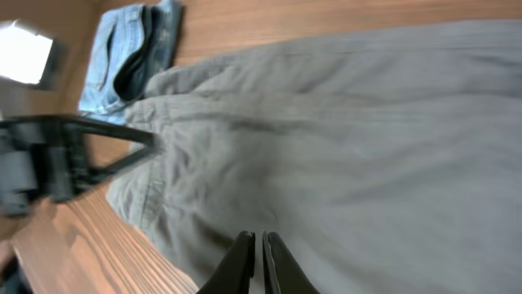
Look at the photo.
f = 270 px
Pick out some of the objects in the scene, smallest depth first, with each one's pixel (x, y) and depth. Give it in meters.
gray cloth: [388, 161], 0.226 m
blue denim jeans: [135, 42], 0.420 m

